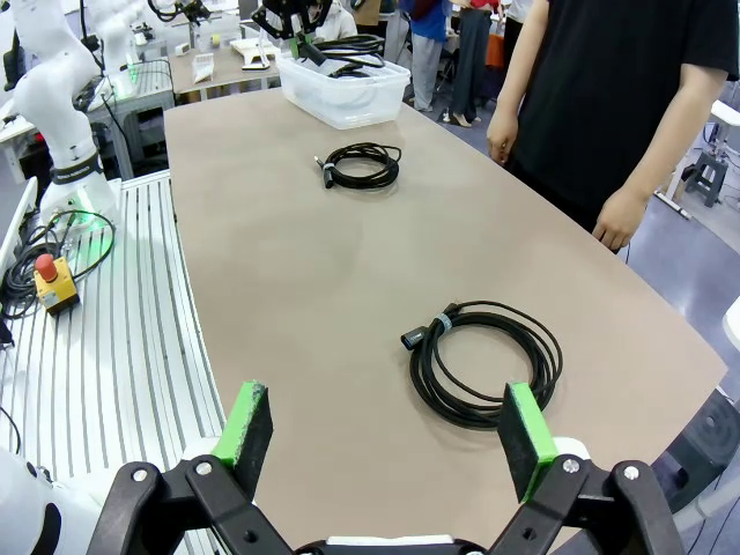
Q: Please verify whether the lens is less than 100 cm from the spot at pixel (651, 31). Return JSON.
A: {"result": true}
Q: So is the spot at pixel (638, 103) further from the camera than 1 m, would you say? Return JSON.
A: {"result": false}
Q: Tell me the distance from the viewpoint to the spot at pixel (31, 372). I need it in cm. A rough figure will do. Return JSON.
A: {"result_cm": 53}
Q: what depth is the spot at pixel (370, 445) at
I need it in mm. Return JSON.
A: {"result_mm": 358}
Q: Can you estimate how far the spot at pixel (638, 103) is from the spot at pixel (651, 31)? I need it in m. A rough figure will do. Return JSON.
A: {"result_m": 0.15}
